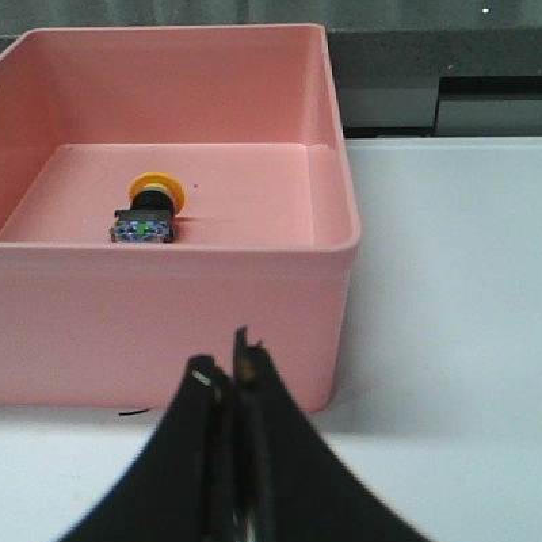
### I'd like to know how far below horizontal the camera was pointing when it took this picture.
36 deg.

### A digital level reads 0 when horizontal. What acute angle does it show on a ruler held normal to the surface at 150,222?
83 deg.

